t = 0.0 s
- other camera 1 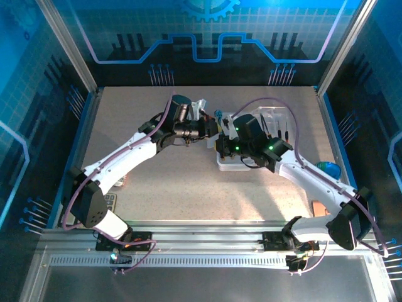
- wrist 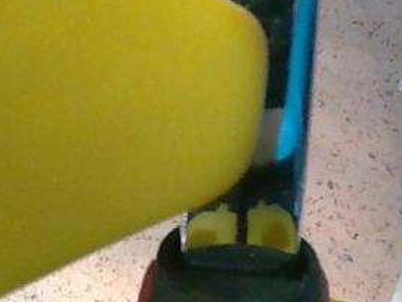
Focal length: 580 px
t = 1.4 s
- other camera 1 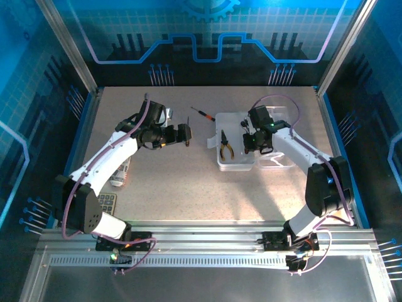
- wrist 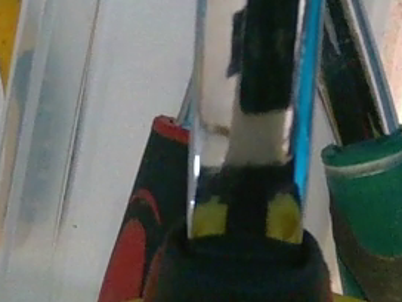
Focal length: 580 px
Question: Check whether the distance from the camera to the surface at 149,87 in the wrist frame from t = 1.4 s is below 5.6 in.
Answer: No.

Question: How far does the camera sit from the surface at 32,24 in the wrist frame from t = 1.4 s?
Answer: 7.1 in.

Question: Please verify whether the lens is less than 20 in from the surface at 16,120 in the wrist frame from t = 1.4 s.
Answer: Yes.

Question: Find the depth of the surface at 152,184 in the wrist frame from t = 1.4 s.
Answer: 3.8 in.

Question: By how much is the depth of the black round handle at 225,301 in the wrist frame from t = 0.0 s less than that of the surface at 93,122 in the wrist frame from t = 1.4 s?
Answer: 4.9 in.

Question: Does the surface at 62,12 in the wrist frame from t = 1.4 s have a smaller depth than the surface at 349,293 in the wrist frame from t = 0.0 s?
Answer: Yes.

